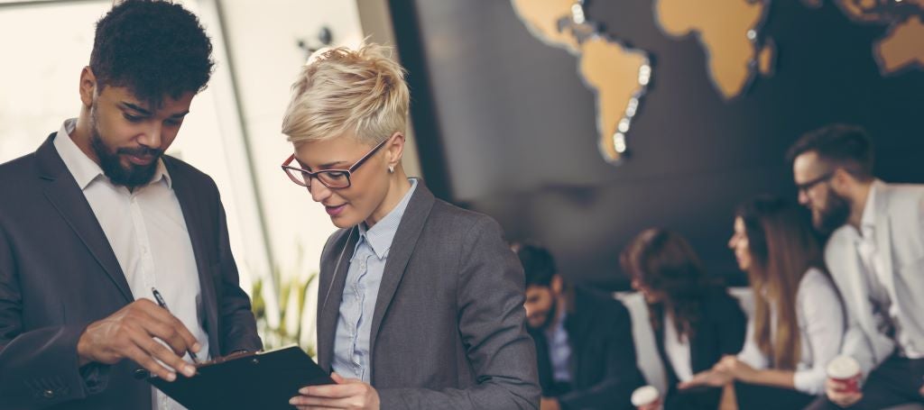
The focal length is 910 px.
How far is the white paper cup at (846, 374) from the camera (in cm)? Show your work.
Opposite edges: (843, 355), (843, 392)
Actual size ~ 14.9 cm
Size in pixels = 392 - 355 = 37 px
Depth = focal length * actual size / size in pixels = 910 * 14.9 / 37 = 366.5 cm
